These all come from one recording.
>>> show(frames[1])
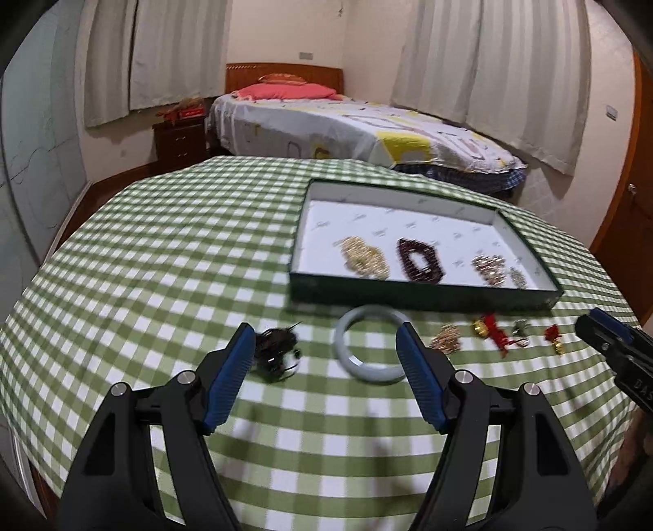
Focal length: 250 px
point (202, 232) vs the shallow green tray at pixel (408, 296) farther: Point (202, 232).
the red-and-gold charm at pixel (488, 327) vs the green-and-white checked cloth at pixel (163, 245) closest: The red-and-gold charm.
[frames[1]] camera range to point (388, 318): 20.8 cm.
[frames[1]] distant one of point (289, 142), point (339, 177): Point (289, 142).
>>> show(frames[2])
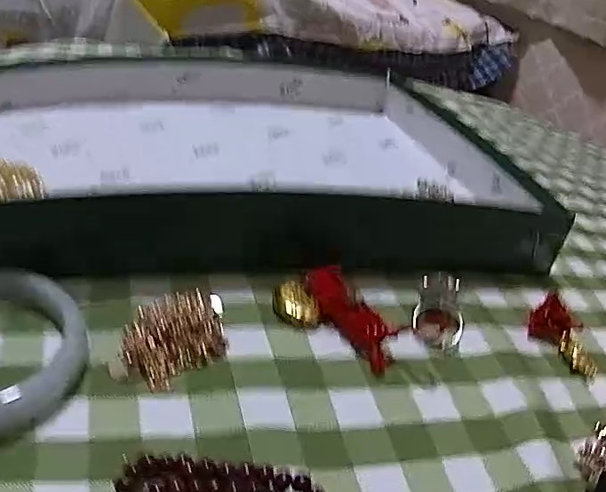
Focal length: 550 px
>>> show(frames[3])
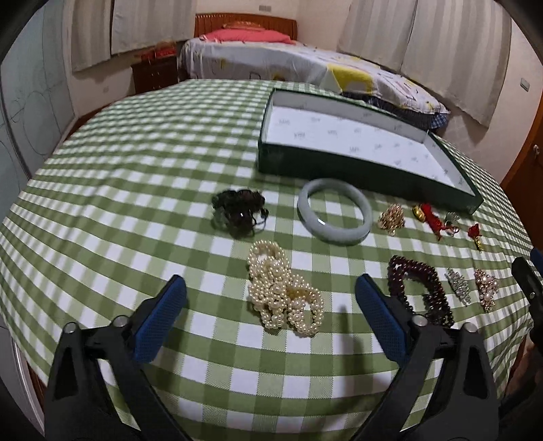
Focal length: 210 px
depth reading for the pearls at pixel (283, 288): 11.8 cm.
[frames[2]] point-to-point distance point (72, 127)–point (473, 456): 27.7 cm.
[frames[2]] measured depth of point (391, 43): 105.2 cm.
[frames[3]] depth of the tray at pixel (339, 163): 18.1 cm.
